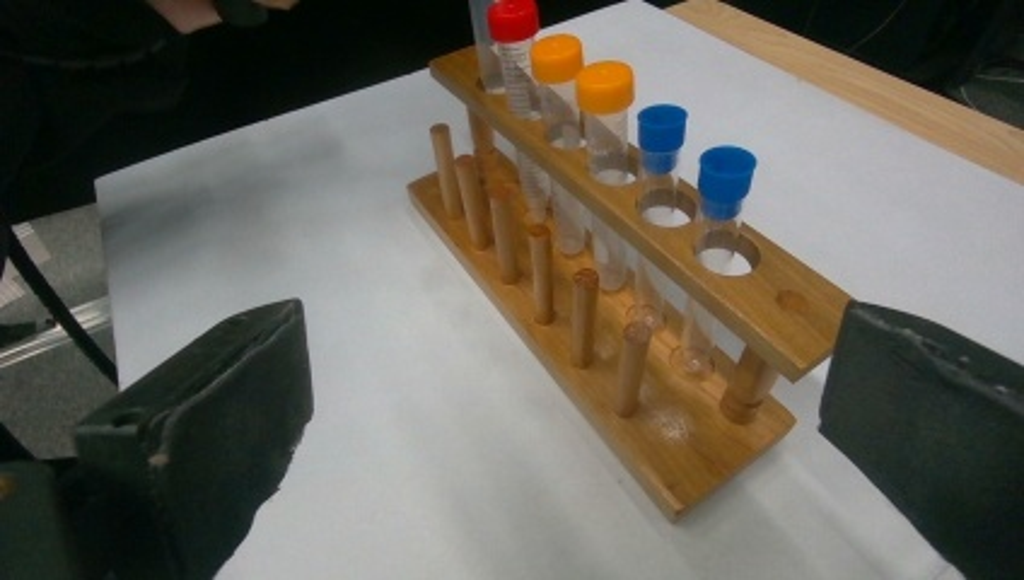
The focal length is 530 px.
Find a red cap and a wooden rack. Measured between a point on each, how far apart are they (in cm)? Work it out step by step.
Red cap: pixel (520, 25), depth ~ 21.2 cm
Wooden rack: pixel (706, 424), depth ~ 21.6 cm
Offset across the image ~ 18.0 cm
Depth offset = 21.6 - 21.2 = 0.4 cm
Distance = sqrt(offset across the image**2 + depth offset**2) = sqrt(18.0**2 + 0.4**2) = 18.0 cm
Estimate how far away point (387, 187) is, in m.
0.356
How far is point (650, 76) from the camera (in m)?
0.427
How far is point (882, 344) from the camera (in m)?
0.070
